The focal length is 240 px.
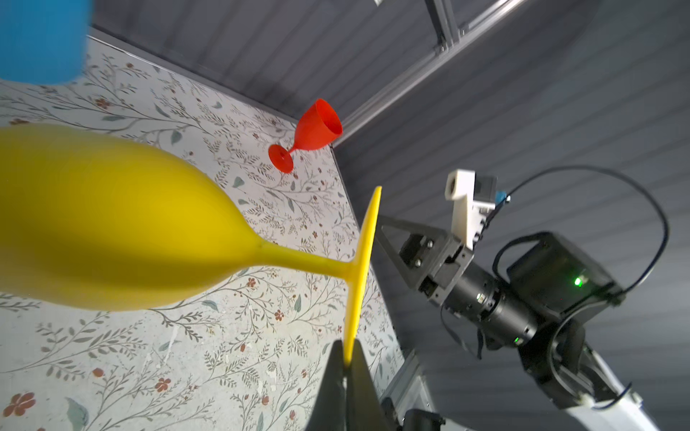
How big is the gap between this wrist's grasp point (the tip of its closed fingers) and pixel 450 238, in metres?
0.18

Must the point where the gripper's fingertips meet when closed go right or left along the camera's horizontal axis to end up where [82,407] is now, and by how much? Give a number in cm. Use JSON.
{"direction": "left", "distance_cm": 25.1}

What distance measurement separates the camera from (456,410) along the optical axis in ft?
2.26

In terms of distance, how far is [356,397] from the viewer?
0.218ft

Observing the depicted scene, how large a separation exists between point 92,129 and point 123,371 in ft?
0.94

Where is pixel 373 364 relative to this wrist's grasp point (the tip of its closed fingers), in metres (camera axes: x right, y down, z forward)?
(0.070, 0.284, 0.489)

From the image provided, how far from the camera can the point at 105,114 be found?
338 mm

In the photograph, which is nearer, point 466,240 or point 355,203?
point 466,240

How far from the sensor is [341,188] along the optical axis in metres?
0.79

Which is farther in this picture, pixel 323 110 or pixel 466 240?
pixel 323 110

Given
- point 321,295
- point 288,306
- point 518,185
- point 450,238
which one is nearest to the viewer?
point 450,238

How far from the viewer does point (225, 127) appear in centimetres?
50.0

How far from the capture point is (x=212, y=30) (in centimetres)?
45.4

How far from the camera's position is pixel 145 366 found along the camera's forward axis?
0.899ft

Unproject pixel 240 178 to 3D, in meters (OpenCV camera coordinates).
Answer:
(-0.208, -0.069, 0.480)

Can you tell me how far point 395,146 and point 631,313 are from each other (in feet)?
2.15

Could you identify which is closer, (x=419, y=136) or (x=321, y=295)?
(x=321, y=295)

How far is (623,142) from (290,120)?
0.77m

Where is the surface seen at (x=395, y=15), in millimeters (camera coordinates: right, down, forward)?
(116, -431, 557)

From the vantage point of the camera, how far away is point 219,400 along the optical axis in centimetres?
31.7

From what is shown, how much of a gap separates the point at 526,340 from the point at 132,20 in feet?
2.32

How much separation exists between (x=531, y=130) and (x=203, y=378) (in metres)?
0.80

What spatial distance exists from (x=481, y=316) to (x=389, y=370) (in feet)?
1.47

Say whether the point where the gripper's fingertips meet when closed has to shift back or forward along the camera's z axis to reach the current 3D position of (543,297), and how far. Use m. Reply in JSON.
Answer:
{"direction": "forward", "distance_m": 0.148}

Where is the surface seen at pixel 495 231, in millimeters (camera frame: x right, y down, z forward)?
(393, 38, 634)

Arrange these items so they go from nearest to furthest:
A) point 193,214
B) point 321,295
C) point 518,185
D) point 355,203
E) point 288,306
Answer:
point 193,214 < point 288,306 < point 321,295 < point 518,185 < point 355,203

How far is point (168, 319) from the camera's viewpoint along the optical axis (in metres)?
0.31
